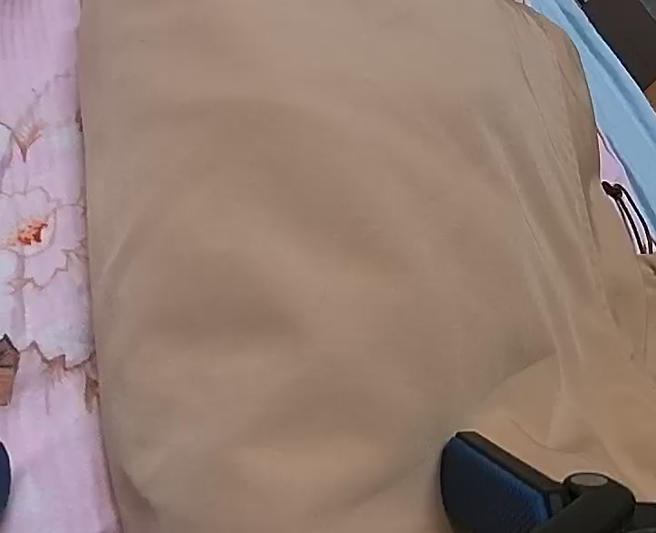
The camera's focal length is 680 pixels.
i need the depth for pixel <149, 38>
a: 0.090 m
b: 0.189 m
b
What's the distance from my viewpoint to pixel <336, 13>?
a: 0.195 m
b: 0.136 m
a
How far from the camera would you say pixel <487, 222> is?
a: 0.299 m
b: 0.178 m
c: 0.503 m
b
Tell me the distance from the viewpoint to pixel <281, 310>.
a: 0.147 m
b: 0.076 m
a
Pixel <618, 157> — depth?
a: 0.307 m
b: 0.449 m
b
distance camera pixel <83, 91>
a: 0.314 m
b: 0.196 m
b
